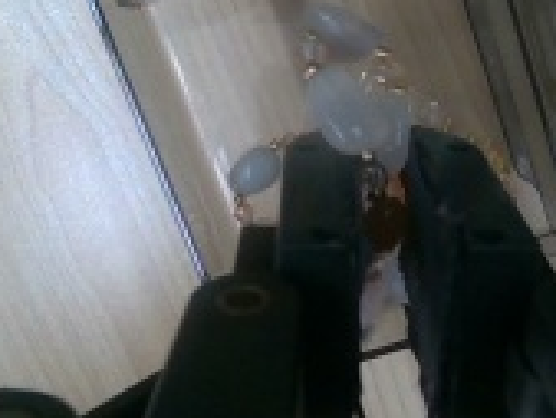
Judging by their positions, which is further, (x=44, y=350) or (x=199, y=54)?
(x=44, y=350)

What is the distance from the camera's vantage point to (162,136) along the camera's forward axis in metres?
0.214

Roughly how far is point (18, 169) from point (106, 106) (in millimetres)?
34

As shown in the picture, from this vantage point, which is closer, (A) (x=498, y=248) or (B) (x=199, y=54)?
(A) (x=498, y=248)

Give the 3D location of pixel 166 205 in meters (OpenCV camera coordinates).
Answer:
(-0.034, -0.001, 0.222)

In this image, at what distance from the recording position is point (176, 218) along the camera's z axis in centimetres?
22.1

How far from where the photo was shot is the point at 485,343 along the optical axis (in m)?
0.083

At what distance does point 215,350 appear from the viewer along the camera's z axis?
0.231 feet

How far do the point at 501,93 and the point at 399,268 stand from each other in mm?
118

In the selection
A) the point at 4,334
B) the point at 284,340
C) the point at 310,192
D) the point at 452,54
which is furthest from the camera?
the point at 4,334

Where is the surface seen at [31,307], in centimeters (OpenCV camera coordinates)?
(-7.7, 3.1, 23.1)

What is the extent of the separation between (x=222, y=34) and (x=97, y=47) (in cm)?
3.7

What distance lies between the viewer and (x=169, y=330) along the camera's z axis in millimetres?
233

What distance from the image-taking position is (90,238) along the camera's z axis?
8.82 inches

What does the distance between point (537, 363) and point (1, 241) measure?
18.8 centimetres

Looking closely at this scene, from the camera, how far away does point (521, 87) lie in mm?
205

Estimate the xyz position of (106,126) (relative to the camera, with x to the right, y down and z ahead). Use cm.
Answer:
(-5.1, -2.5, 21.4)

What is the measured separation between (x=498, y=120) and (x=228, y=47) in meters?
0.083

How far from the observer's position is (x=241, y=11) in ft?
0.665

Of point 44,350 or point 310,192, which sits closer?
point 310,192

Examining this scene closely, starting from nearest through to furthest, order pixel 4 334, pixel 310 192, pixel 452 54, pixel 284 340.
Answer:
pixel 284 340
pixel 310 192
pixel 452 54
pixel 4 334

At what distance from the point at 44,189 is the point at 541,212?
0.499 ft

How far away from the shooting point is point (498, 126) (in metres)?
0.212
